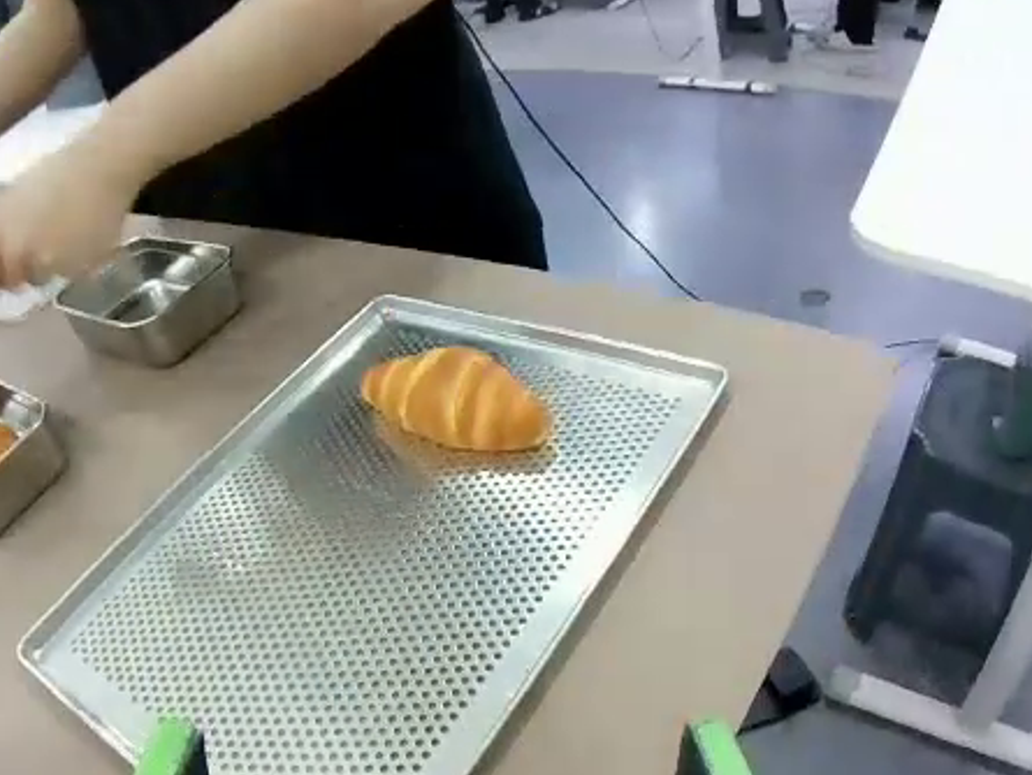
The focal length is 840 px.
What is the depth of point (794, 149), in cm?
256.7
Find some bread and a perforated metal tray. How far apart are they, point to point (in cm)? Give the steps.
Bread: at (448, 395), depth ≈ 52.1 cm
Perforated metal tray: at (351, 592), depth ≈ 48.5 cm
Gap in the image plane ≈ 13.3 cm
Depth gap = 52.1 − 48.5 = 3.6 cm
Distance = √(gap in the image plane² + depth gap²) = √(13.3² + 3.6²) = 13.8 cm
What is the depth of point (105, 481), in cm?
62.3
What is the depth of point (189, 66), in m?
0.501
